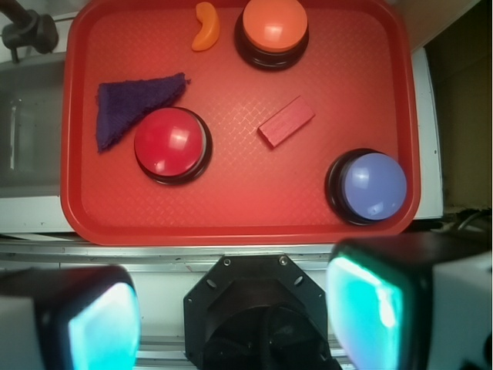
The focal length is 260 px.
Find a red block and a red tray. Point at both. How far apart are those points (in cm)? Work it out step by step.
Red block: pixel (286, 122), depth ≈ 28.1 cm
Red tray: pixel (231, 224), depth ≈ 28.5 cm
Difference in the image plane ≈ 13.0 cm
Depth difference = 28.5 - 28.1 = 0.4 cm
Distance = √(difference in the image plane² + depth difference²) = √(13.0² + 0.4²) = 13.0 cm
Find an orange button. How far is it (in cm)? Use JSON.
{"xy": [273, 24], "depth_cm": 26.0}
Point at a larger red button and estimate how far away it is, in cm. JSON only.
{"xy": [172, 142], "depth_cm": 25.1}
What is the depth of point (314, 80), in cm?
29.5
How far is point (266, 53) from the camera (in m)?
0.27
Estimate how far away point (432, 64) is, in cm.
30.0
